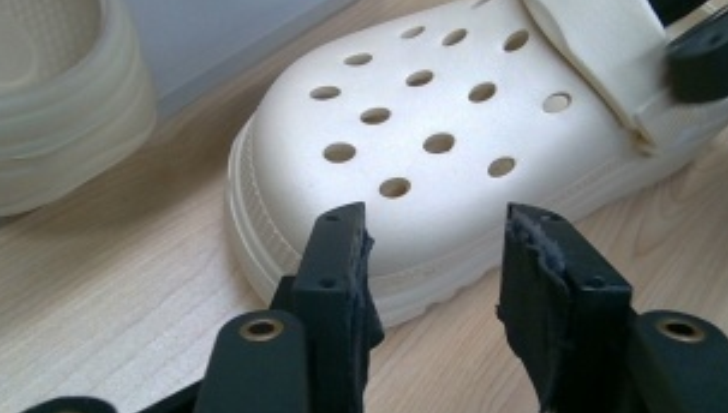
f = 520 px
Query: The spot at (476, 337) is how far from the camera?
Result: 20.4 cm.
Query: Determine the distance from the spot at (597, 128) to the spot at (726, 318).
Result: It comes to 13.9 cm.
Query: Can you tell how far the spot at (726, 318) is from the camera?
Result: Approximately 23.3 cm.
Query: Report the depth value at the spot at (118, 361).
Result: It's roughly 17.3 cm from the lens.
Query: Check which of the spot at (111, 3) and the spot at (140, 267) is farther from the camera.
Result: The spot at (140, 267) lies farther out.
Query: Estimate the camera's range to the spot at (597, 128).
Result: Maybe 16.7 cm.
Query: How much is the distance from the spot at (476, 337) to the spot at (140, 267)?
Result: It comes to 13.0 cm.
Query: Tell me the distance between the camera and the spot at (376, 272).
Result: That's 15.6 cm.
